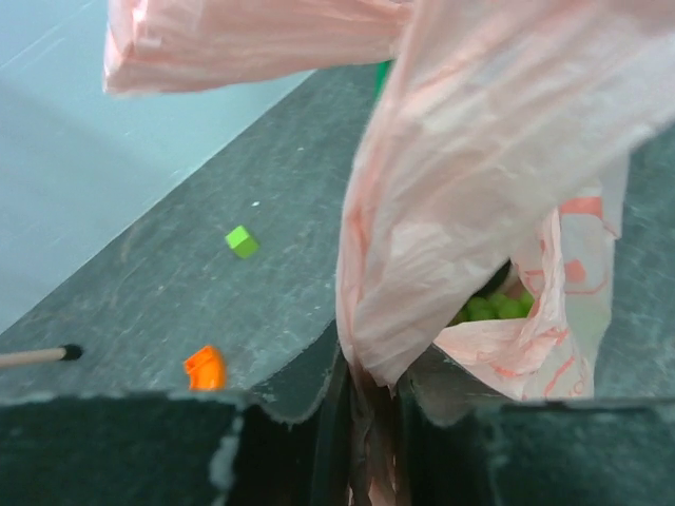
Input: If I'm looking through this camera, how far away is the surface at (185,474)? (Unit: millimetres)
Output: Measured from the camera, the surface at (185,474) is 31 mm away.
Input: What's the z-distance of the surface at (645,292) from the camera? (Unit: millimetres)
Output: In this image, the depth of the surface at (645,292) is roughly 350 mm.
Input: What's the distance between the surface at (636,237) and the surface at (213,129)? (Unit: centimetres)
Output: Measured in 3D, the distance from the surface at (636,237) to the surface at (213,129) is 56.2 cm.
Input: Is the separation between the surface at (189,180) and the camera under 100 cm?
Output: Yep.
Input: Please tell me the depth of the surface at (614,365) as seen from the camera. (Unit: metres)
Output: Measured from the camera, the surface at (614,365) is 0.333 m away.
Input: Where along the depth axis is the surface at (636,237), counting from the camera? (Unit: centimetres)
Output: Measured from the camera, the surface at (636,237) is 37.6 cm away.
